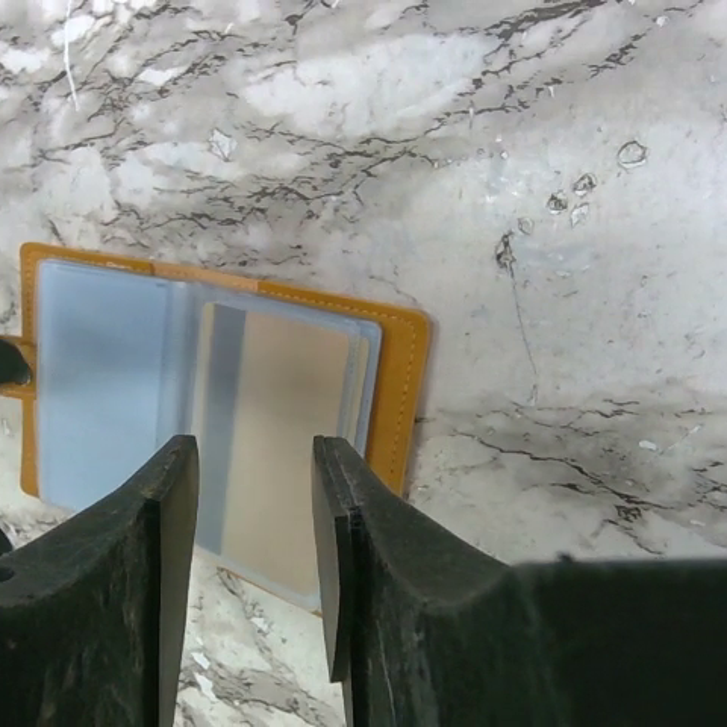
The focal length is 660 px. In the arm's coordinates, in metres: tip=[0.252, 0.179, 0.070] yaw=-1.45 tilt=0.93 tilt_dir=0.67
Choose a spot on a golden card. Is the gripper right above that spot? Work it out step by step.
Golden card: pixel (282, 439)
Where the gripper would land: (358, 414)
Offset right in the picture ≈ -0.026 m
Offset up in the picture ≈ -0.011 m
Picture right, in the arm's axes = (cos(yaw), sin(yaw)) = (cos(-1.45), sin(-1.45)) = (0.121, -0.993)
Picture up, in the arm's axes = (-sin(yaw), cos(yaw)) = (0.993, 0.121)
Move = offset right · picture right + offset up · picture up = -0.026 · (0.121, -0.993) + (-0.011) · (0.993, 0.121) = (-0.014, 0.024) m
Goal = tip + move = (0.252, 0.179) + (-0.014, 0.024) = (0.238, 0.203) m
Distance to move = √((-0.014)² + 0.024²) = 0.028 m
Lined up (within 0.02 m)? 0.028 ≥ 0.02, so no
